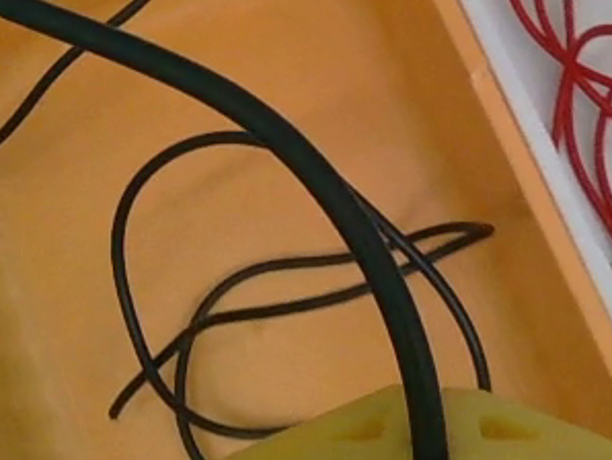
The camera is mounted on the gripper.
Query: What depth would a depth sensor at the camera report for the spot at (426, 247)? Tell me briefly.
Result: 247 mm, roughly.
Query: What depth would a depth sensor at the camera report for the spot at (224, 194)? Tell me briefly.
Result: 257 mm, roughly.
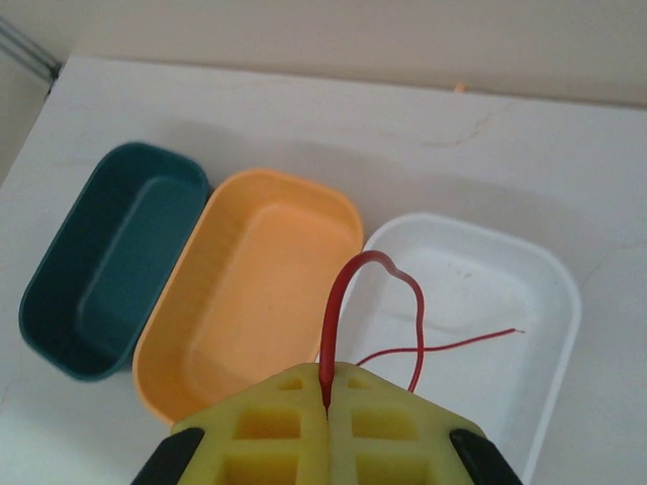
Query: What depth would a depth sensor at the camera report for the spot at (177, 417)? Tell me briefly.
Result: 346 mm, roughly.
Query: What depth would a depth sensor at the camera report for the spot at (442, 116)? Tell me briefly.
Result: 415 mm, roughly.
